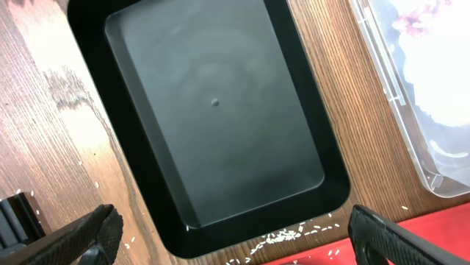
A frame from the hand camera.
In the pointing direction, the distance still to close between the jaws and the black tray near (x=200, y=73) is 18.2 cm.
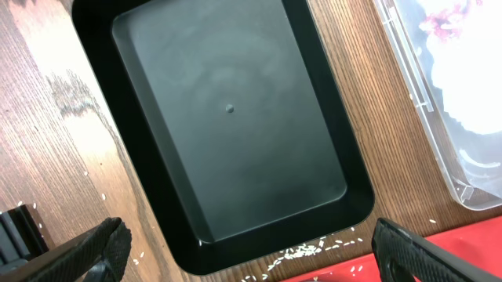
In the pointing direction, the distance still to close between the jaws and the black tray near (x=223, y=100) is 17.4 cm.
